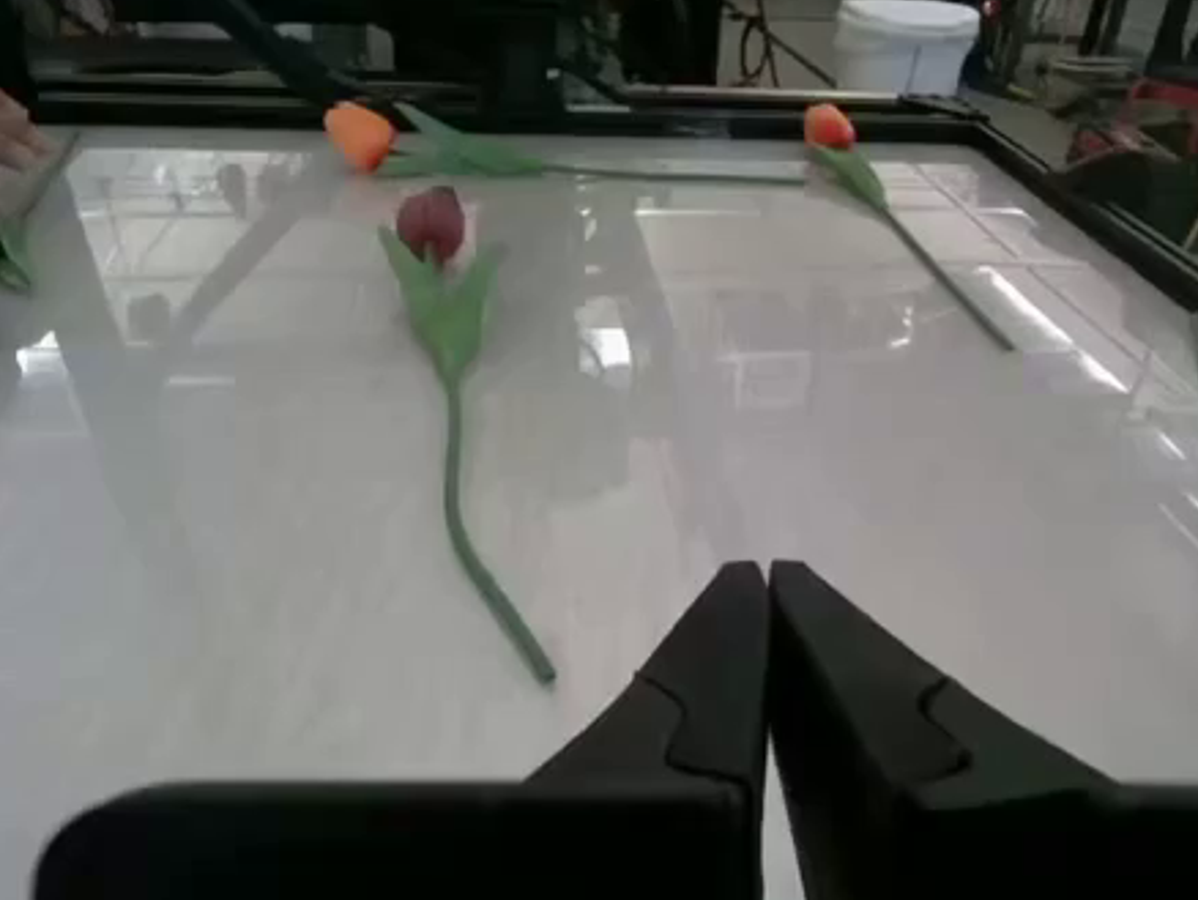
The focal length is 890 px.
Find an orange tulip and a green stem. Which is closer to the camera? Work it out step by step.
Orange tulip: pixel (359, 129), depth ≈ 59.0 cm
Green stem: pixel (488, 586), depth ≈ 28.0 cm
Depths: 28.0 < 59.0
Closer: green stem
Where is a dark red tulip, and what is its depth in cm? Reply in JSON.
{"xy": [433, 220], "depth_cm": 46.9}
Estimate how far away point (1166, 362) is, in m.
0.446
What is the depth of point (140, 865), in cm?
3.5
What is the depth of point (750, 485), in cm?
33.7
